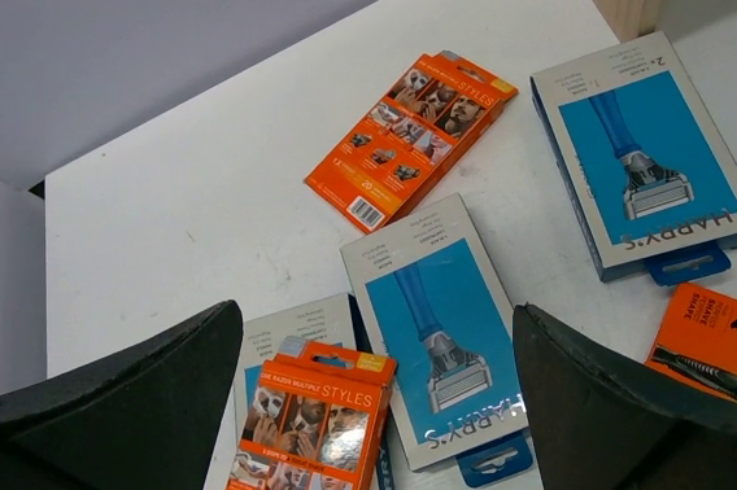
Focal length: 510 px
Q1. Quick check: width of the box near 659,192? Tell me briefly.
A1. I'd estimate 116 mm.

